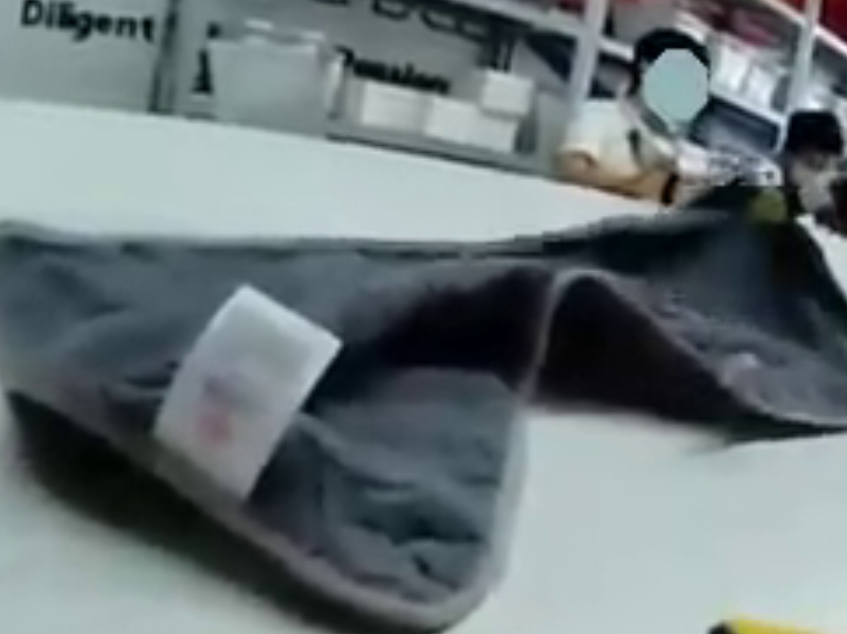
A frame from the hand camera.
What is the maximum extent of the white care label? 1.8 in
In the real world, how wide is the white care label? 1.2 in
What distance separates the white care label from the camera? 6.9 in
